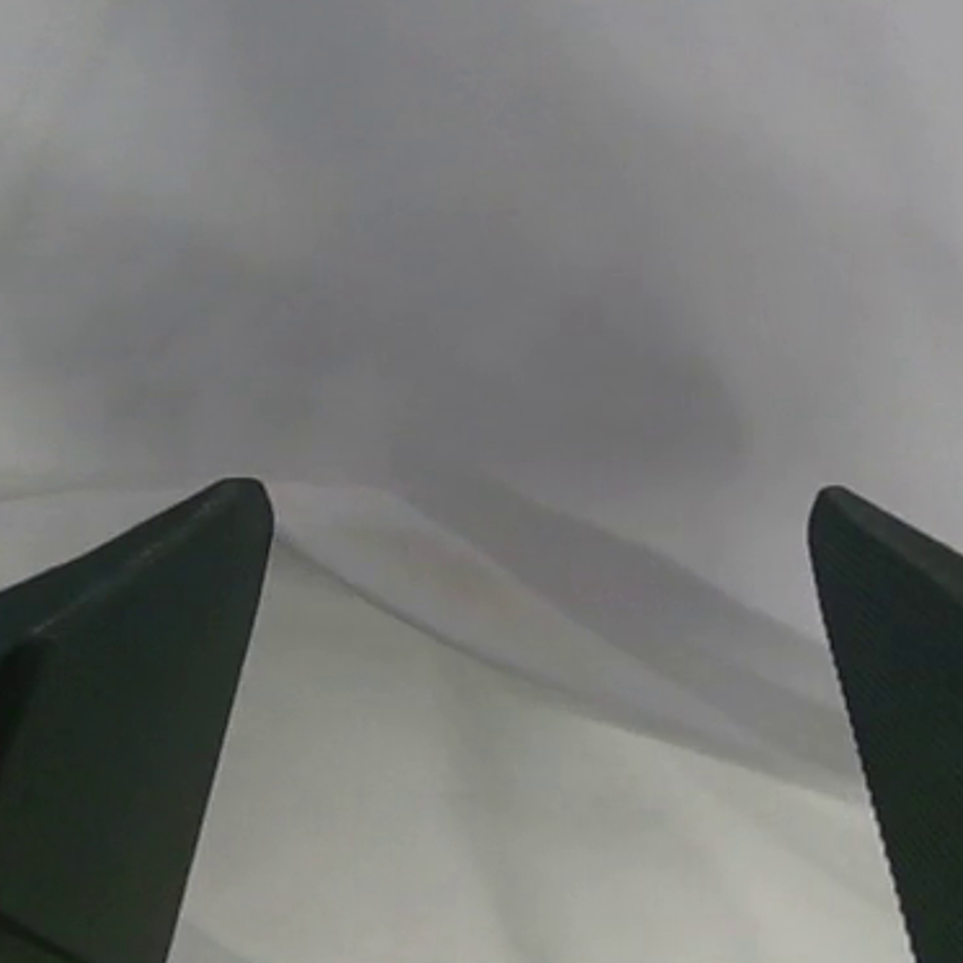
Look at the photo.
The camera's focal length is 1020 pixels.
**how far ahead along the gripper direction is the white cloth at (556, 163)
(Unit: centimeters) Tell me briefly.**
Around 5.0 centimeters to go.

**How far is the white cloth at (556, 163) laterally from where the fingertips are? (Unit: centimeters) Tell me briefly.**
Around 0.4 centimeters to the right.

